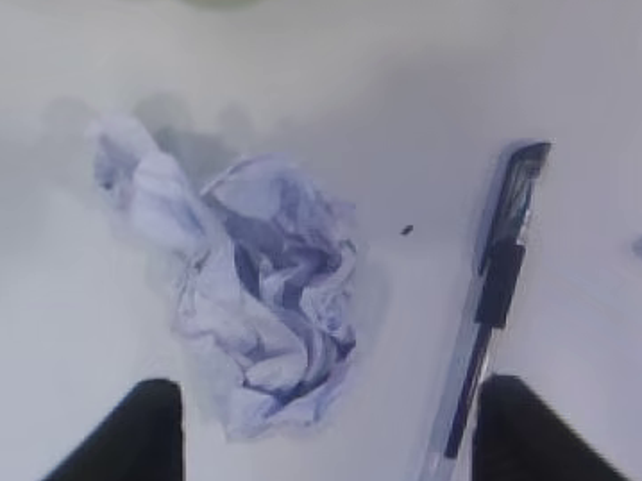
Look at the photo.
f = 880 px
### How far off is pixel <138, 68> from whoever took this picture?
11.6 inches

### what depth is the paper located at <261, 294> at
9.7 inches

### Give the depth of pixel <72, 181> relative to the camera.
11.3 inches

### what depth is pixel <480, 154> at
12.1 inches

